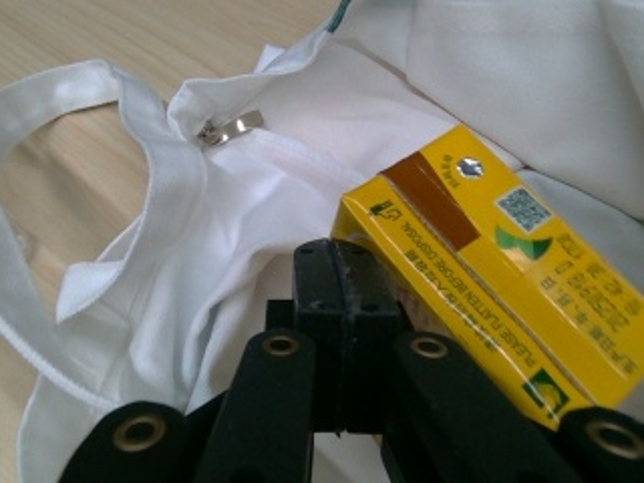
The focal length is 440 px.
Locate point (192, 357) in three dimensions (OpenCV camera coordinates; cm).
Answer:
(-4.6, 4.1, 15.2)

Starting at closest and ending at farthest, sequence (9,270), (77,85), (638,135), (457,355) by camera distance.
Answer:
(457,355), (9,270), (638,135), (77,85)

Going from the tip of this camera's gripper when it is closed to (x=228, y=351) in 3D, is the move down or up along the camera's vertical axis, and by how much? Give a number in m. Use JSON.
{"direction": "down", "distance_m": 0.032}

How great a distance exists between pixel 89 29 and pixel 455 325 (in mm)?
293

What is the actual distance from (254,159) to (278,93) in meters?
0.040

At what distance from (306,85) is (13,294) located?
160 millimetres

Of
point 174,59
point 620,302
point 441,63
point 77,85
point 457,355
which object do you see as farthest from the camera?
point 174,59

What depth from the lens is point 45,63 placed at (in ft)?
0.824

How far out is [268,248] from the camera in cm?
16.1

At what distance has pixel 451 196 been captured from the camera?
0.115m

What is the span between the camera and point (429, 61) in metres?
0.205

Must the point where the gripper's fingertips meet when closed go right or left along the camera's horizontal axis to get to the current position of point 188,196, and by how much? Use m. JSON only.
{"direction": "left", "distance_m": 0.047}

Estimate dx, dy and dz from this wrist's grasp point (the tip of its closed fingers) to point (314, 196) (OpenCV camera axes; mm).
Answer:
(-3, -26, 75)

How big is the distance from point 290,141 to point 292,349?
0.146m

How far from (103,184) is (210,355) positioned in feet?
0.400

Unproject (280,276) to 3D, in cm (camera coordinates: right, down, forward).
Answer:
(-1.8, 1.5, 19.1)

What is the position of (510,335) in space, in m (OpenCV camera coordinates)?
(0.041, 0.021, 0.100)

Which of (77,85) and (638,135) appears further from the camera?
(77,85)

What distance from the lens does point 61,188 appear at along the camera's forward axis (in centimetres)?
21.0

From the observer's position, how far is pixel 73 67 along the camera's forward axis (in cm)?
22.6

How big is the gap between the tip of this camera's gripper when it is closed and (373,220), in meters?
0.027

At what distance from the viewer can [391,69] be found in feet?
0.741

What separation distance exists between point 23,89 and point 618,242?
28.5 cm

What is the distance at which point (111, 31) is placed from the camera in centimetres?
26.9

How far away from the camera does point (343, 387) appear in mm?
77

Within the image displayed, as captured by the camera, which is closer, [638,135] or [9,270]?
[9,270]
